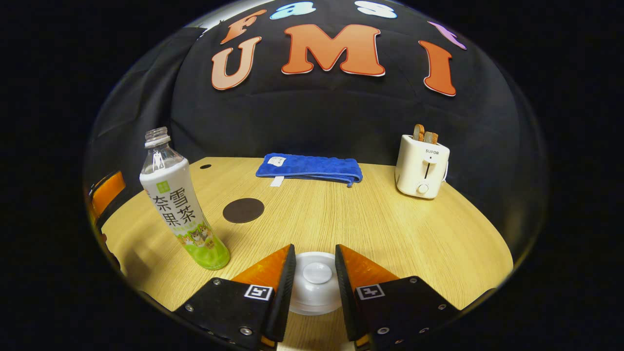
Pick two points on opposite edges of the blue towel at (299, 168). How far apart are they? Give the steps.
Actual size: about 34.8 cm
Edges: (260, 166), (361, 173)
Size in pixels = sqrt((361 - 260)^2 + (173 - 166)^2) = 101 px
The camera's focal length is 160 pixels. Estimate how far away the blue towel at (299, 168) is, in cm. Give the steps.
Depth = focal length * actual size / size in pixels = 160 * 34.8 / 101 = 55.1 cm
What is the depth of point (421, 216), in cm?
28.4
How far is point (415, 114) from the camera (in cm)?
45.1
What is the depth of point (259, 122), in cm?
59.4
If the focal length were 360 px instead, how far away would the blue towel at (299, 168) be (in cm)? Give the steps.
Depth = focal length * actual size / size in pixels = 360 * 34.8 / 101 = 124.0 cm
